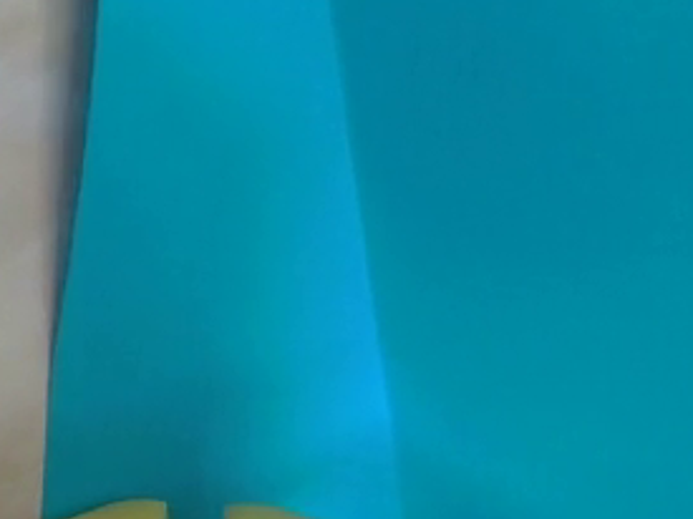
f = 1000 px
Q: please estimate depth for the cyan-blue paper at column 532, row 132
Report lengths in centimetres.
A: Around 8.5 cm
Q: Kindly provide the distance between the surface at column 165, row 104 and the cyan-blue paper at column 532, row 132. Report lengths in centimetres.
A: Around 3.0 cm
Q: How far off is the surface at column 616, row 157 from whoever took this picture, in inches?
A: Around 3.2 in
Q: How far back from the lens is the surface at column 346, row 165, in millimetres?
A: Around 94 mm
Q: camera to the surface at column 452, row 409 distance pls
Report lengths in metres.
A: Around 0.100 m
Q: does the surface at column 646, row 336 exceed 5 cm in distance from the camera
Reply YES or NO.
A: YES
